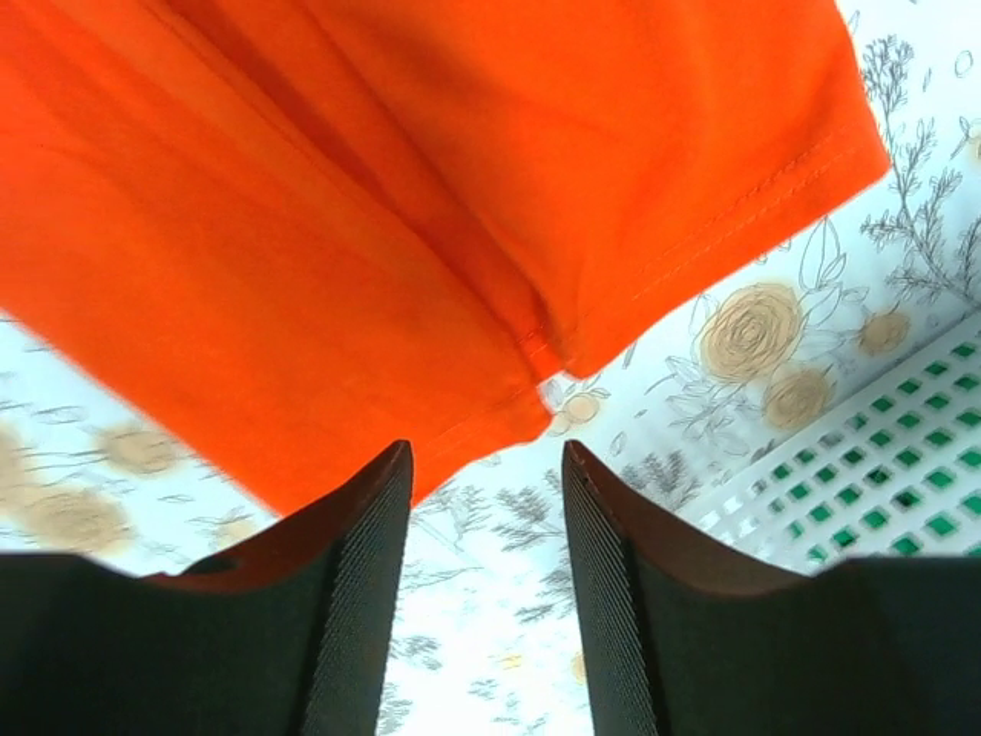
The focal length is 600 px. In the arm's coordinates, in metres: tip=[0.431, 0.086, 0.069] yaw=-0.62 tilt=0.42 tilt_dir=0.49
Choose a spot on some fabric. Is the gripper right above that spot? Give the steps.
Fabric: pixel (325, 229)
Going straight down, the gripper lands at: (456, 359)
Gap right in the picture ≈ -0.036 m
Gap up in the picture ≈ 0.045 m
Picture right, in the arm's axes = (cos(yaw), sin(yaw)) = (cos(-0.62), sin(-0.62)) = (0.814, -0.581)
Picture up, in the arm's axes = (-sin(yaw), cos(yaw)) = (0.581, 0.814)
Move = gap right × picture right + gap up × picture up = -0.036 × (0.814, -0.581) + 0.045 × (0.581, 0.814) = (-0.003, 0.058) m
New position = tip + move = (0.431, 0.086) + (-0.003, 0.058) = (0.428, 0.144) m
Distance to move = √((-0.003)² + 0.058²) = 0.058 m
Lined up (within 0.02 m)? 0.058 ≥ 0.02, so no
